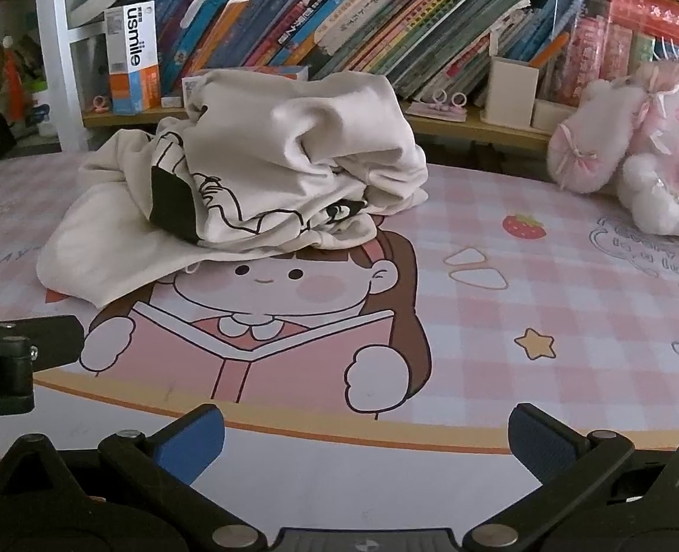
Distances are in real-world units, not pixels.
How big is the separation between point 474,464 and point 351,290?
0.443ft

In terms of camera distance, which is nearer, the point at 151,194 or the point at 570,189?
the point at 151,194

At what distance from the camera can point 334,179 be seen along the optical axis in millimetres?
293

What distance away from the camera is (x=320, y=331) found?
0.250 metres

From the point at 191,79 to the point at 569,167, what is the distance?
43.7cm

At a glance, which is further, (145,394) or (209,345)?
(209,345)

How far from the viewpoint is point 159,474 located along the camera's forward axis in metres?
0.069

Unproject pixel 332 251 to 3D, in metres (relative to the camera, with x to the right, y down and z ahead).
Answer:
(-0.005, -0.017, 0.314)

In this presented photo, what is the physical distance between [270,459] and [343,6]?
482 mm

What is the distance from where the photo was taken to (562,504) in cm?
5.7

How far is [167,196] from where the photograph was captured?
29.5 centimetres

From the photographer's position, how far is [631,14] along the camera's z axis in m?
0.374

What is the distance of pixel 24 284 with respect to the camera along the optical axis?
0.285 metres

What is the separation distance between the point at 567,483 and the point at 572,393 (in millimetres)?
172

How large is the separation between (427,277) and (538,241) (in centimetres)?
11.4

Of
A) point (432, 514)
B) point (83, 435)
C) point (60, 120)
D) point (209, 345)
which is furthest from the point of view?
point (60, 120)

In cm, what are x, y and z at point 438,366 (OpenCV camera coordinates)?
(5.3, 4.8, 22.9)

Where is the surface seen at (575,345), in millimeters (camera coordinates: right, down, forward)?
(142, 41, 238)

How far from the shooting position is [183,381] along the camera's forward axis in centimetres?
21.7

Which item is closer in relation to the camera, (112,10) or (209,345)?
(209,345)

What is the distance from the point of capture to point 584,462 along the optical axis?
0.068 meters

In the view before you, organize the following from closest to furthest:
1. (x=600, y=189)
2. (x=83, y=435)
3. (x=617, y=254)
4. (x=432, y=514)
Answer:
(x=432, y=514), (x=83, y=435), (x=617, y=254), (x=600, y=189)

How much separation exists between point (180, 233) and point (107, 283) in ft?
0.196
